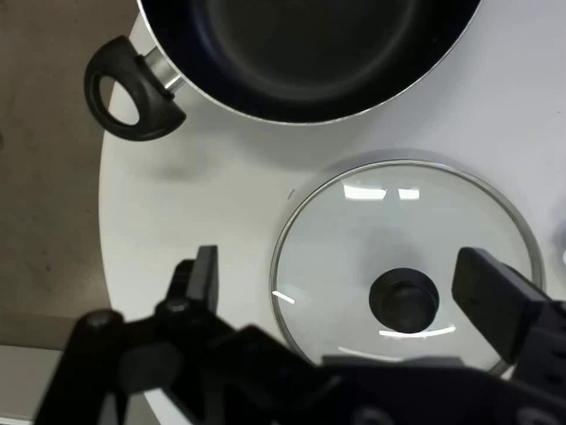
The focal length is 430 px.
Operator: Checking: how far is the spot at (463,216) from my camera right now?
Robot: 16.3 inches
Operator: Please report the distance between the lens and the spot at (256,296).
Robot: 17.9 inches
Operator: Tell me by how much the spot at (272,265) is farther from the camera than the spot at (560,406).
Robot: 14.4 inches
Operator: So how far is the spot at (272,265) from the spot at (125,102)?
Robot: 8.6 inches
